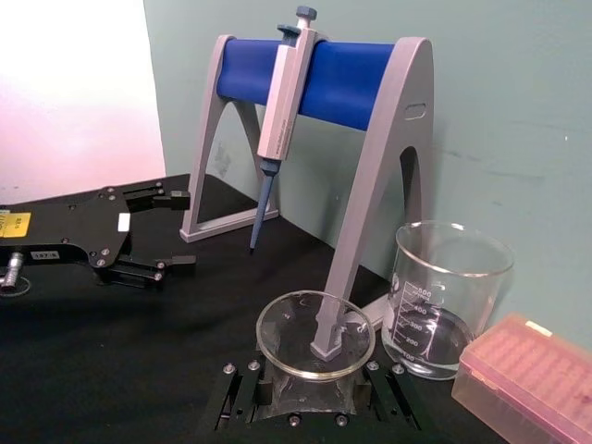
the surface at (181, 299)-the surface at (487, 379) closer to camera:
surface at (487, 379)
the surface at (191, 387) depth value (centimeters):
30.6
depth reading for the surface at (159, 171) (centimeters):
103.8
